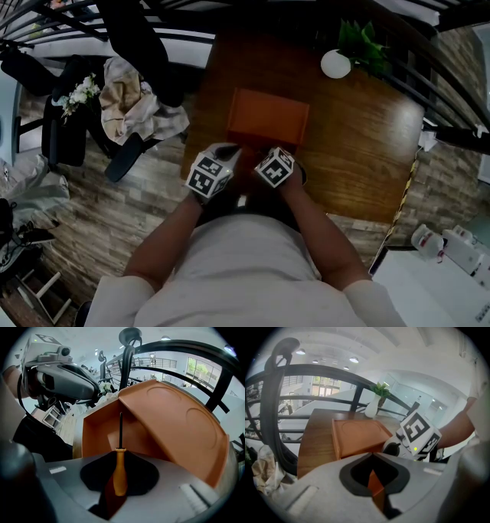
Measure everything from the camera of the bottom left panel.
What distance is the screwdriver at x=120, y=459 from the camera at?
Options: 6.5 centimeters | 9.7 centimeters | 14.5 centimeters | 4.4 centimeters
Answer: 9.7 centimeters
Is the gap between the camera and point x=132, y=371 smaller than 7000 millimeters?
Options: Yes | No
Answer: Yes
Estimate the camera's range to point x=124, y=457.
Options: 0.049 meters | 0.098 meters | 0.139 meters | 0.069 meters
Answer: 0.098 meters
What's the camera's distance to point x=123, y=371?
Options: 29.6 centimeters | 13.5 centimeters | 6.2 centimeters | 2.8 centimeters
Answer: 29.6 centimeters
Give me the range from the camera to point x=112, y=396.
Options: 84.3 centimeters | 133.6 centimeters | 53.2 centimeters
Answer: 84.3 centimeters
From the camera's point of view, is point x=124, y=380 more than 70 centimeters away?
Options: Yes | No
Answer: No
